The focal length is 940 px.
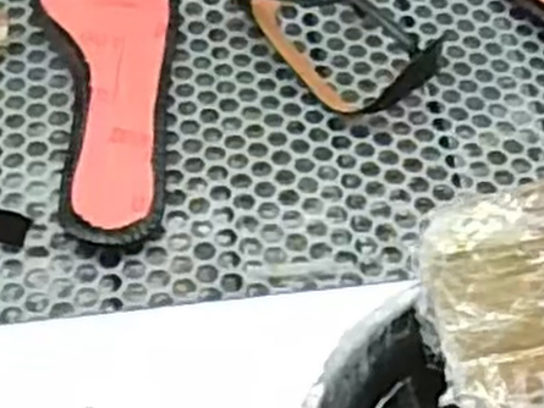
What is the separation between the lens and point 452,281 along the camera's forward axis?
0.40 meters

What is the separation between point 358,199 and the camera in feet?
1.78

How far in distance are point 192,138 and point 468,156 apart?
166 millimetres

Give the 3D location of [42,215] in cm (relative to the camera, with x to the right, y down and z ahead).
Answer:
(-12.8, 0.7, 52.9)

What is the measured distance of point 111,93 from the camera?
572mm

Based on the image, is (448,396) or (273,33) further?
(273,33)

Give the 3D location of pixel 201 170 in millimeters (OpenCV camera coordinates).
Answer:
(-41, -19, 551)

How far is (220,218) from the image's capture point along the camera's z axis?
533 millimetres

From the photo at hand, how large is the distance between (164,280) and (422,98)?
0.667 ft

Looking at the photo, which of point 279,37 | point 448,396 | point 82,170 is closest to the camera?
point 448,396

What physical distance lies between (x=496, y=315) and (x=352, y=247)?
140mm

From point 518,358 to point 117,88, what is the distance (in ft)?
1.00

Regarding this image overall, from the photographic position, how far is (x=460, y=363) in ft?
1.26

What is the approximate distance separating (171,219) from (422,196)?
0.14 meters

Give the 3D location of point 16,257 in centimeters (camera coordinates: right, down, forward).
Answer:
(-13.8, 2.9, 51.3)

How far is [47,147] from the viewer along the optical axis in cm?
56.2

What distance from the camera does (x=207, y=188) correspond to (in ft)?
1.78

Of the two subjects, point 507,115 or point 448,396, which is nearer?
point 448,396

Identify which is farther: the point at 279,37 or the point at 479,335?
the point at 279,37

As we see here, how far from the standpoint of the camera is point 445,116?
0.58 m

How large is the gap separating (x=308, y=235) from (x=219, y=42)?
160 millimetres

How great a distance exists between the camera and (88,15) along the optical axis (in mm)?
607

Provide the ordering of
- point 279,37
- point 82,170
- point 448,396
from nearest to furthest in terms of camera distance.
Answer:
point 448,396 < point 82,170 < point 279,37
